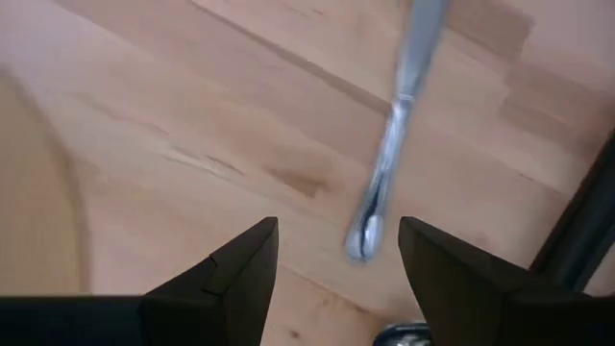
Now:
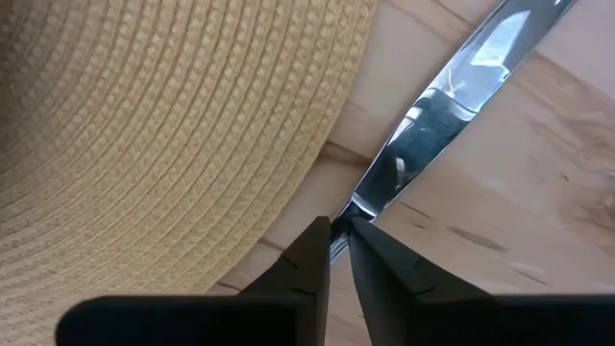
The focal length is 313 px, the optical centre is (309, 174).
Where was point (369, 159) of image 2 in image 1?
out of view
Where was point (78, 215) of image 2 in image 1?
out of view
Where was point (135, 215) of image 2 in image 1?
out of view
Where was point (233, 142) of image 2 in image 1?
out of view
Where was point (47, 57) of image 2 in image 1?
out of view
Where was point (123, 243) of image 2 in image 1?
out of view
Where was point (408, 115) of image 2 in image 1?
out of view
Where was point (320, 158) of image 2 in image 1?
out of view
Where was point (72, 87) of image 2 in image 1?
out of view
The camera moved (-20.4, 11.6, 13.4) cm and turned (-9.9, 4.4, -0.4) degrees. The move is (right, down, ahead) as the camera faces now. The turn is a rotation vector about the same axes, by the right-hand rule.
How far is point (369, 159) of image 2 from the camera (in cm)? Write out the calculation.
In image 1: out of view, so can't triangulate
Depth by eye ≈ 11.0 cm
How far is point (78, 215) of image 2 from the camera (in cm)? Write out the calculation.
In image 1: out of view, so can't triangulate
Depth by eye ≈ 11.1 cm
